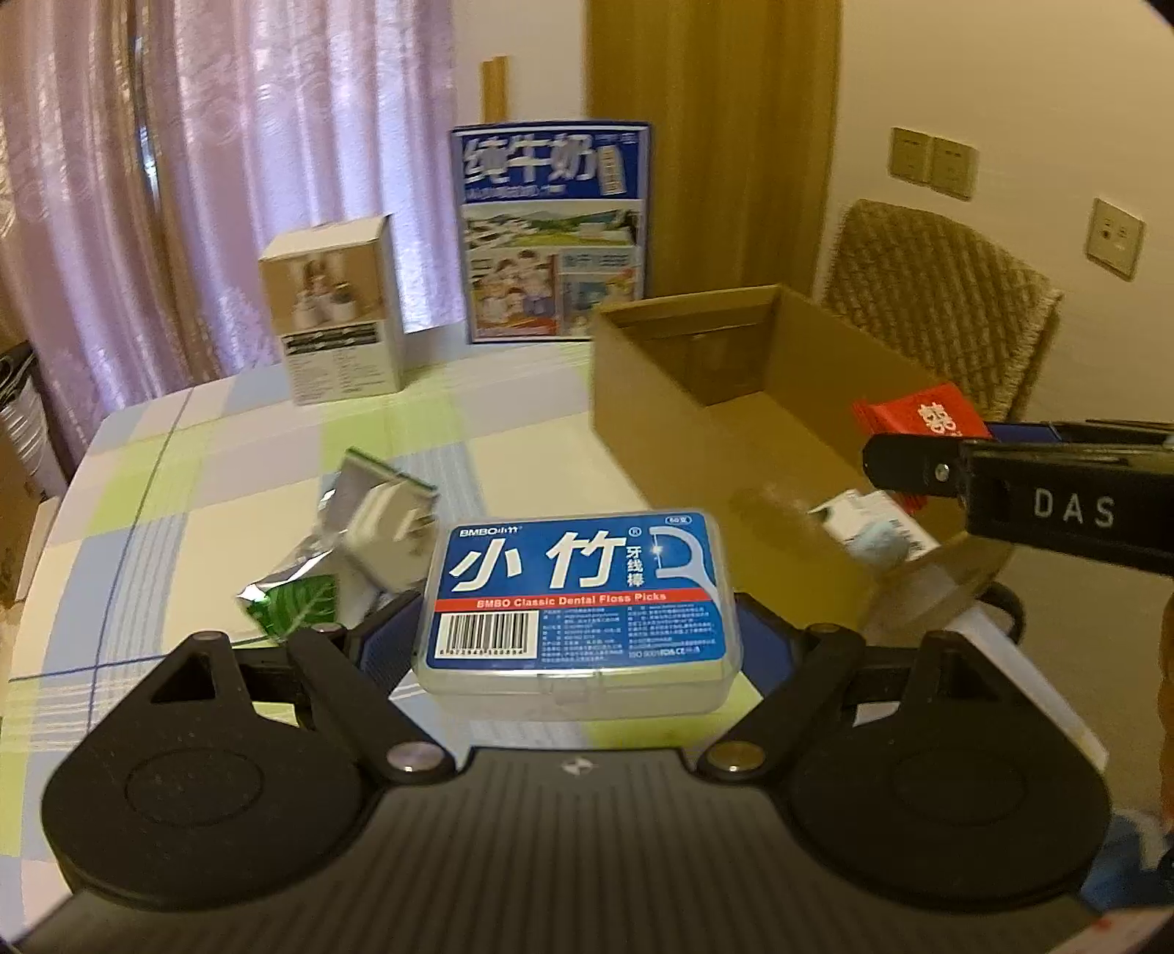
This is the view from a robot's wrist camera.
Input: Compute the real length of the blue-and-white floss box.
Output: I make the blue-and-white floss box about 7.8 centimetres.
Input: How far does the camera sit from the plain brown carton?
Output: I'd estimate 55.7 centimetres.
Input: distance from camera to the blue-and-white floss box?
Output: 13.0 centimetres.
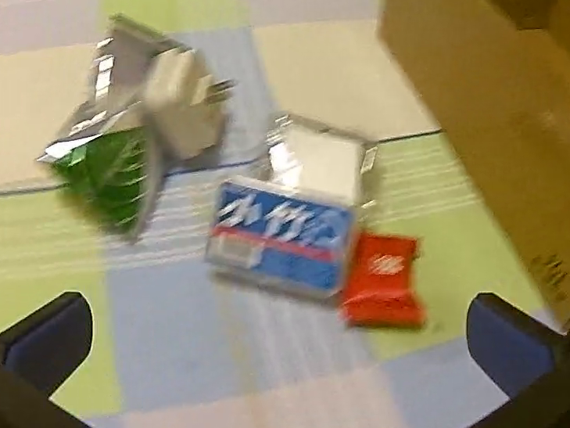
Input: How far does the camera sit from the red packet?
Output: I'd estimate 33.1 centimetres.
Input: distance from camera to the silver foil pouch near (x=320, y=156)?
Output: 38.1 centimetres.
